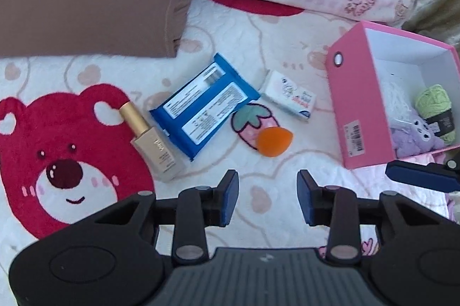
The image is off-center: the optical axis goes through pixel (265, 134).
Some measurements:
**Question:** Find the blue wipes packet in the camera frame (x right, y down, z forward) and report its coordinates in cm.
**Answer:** (-8.0, -1.2, 33.3)

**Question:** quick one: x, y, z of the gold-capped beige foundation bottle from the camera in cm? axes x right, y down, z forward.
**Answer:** (-13.2, 3.1, 29.4)

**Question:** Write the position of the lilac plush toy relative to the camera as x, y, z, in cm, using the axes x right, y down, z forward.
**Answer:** (27.2, 4.0, 42.3)

